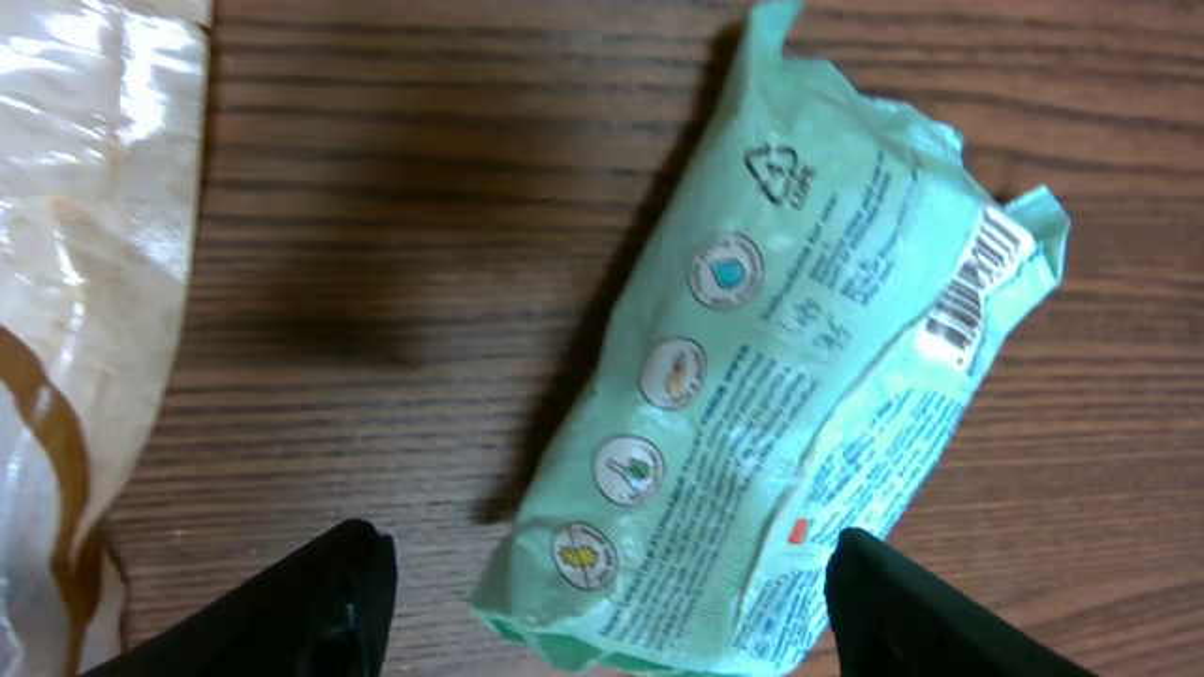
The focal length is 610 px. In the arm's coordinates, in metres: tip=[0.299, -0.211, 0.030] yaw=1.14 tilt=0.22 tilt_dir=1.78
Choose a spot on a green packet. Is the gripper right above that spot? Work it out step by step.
Green packet: at (841, 275)
Going straight down, the gripper lands at: (584, 506)
Gap right in the image ≈ 0.044 m
Gap up in the image ≈ 0.040 m
Image right, in the arm's axes = (cos(yaw), sin(yaw)) = (cos(1.14), sin(1.14)) = (0.418, 0.909)
Image up, in the arm's axes = (-sin(yaw), cos(yaw)) = (-0.909, 0.418)
Move = gap right × image right + gap up × image up = 0.044 × (0.418, 0.909) + 0.040 × (-0.909, 0.418) = (-0.018, 0.057) m
Goal = tip + move = (0.299, -0.211) + (-0.018, 0.057) = (0.281, -0.154) m
Distance to move = √((-0.018)² + 0.057²) = 0.060 m
Lined up (within 0.02 m)? 0.060 ≥ 0.02, so no
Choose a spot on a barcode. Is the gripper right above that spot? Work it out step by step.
Barcode: at (1001, 245)
Going straight down, the gripper lands at: (584, 506)
Gap right in the image ≈ 0.078 m
Gap up in the image ≈ 0.044 m
Image right, in the arm's axes = (cos(yaw), sin(yaw)) = (cos(1.14), sin(1.14)) = (0.418, 0.909)
Image up, in the arm's axes = (-sin(yaw), cos(yaw)) = (-0.909, 0.418)
Move = gap right × image right + gap up × image up = 0.078 × (0.418, 0.909) + 0.044 × (-0.909, 0.418) = (-0.007, 0.089) m
Goal = tip + move = (0.299, -0.211) + (-0.007, 0.089) = (0.292, -0.122) m
Distance to move = √((-0.007)² + 0.089²) = 0.089 m
Lined up (within 0.02 m)? 0.089 ≥ 0.02, so no
